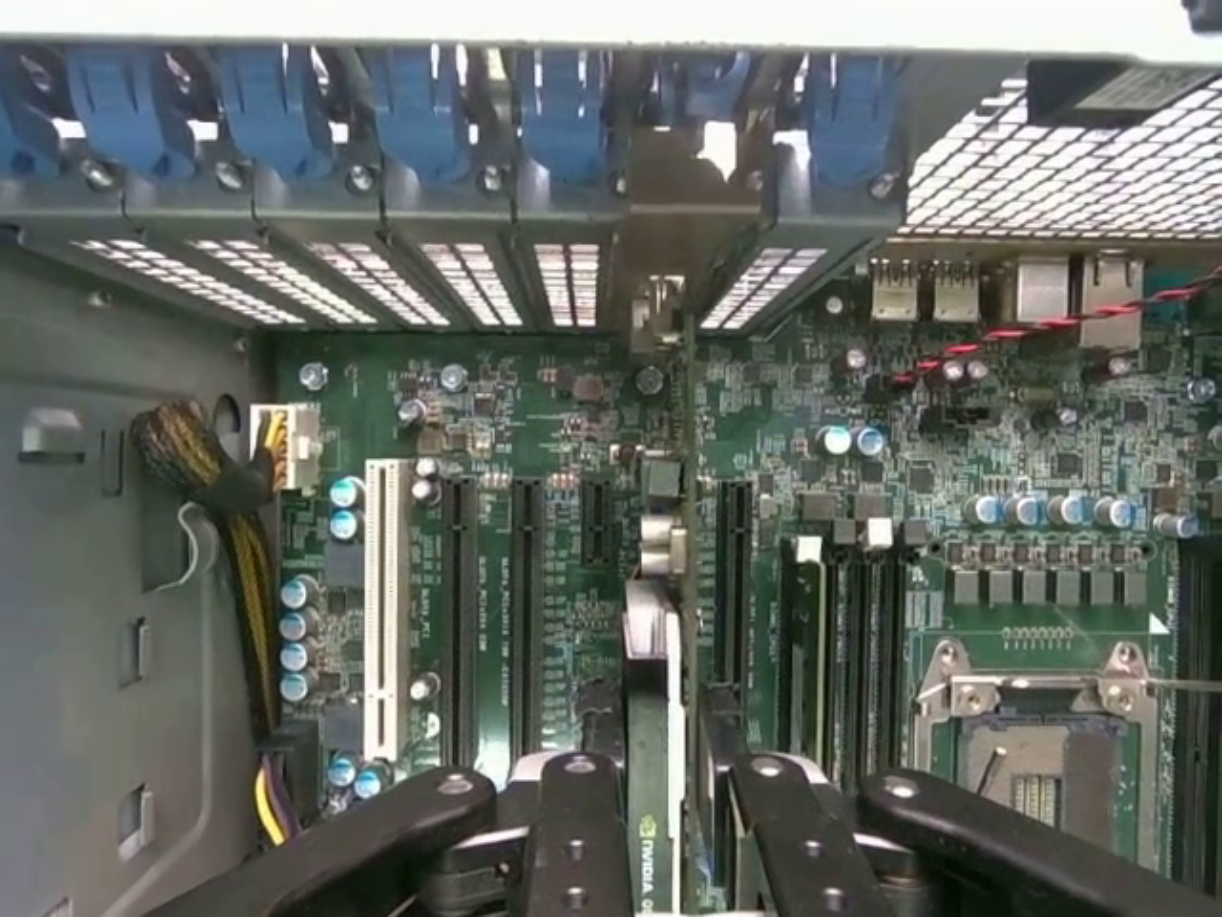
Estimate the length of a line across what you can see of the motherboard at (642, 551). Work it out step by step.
Actual span ≈ 27.5 cm
Edge pixels: (281, 528), (1178, 586)
Span in the image = √((1178 - 281)² + (586 - 528)²) = 899 px
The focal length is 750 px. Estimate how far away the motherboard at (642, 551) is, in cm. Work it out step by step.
Distance from the camera = focal length · actual span / span in the image = 750 · 27.5 / 899 = 22.9 cm
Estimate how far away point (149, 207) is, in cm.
11.6
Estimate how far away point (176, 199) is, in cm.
11.6
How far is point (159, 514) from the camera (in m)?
0.175
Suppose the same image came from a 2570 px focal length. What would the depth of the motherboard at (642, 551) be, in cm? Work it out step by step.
Distance from the camera = focal length · actual span / span in the image = 2570 · 27.5 / 899 = 78.6 cm
